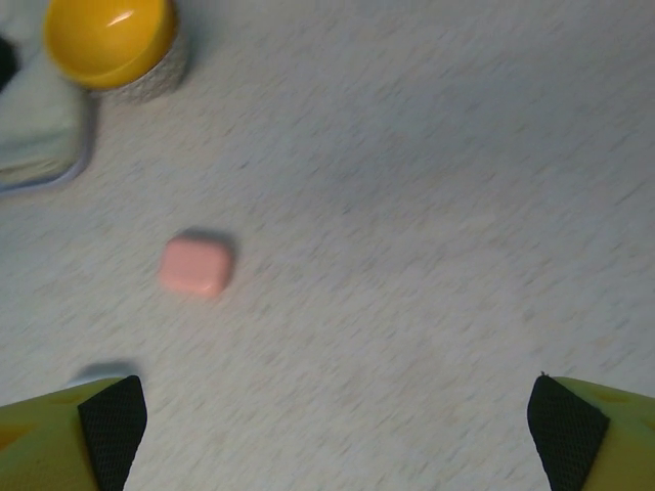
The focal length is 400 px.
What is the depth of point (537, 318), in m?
0.28
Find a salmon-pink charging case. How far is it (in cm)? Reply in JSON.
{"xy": [195, 264], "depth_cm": 31.2}
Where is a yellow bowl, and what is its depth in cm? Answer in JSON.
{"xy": [107, 39], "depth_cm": 36.0}
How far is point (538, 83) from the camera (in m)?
0.32
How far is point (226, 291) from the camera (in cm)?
32.3
